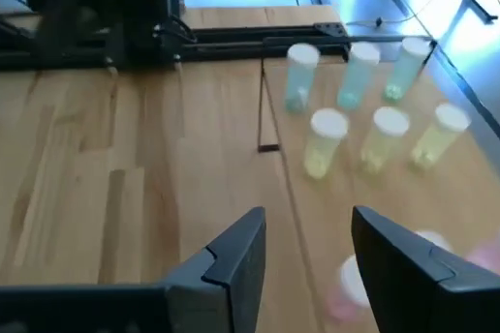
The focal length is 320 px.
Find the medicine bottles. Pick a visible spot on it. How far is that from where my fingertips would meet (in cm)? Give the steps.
Where the fingertips would meet: pixel (315, 218), depth: about 10.9 cm
Medicine bottles: pixel (375, 136), depth: about 24.0 cm
Ahead = object depth - fingertip depth = 24.0 - 10.9 = 13.1 cm
Right of the fingertips: about 5.9 cm
Down from the fingertips: about -4.1 cm
Straight-line distance = sqrt(ahead^2 + right^2 + down^2) = sqrt(13.1^2 + 5.9^2 + (-4.1)^2) = 14.9 cm
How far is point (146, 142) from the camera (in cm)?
45.2
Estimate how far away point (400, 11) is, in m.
2.56
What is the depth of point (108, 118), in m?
0.47
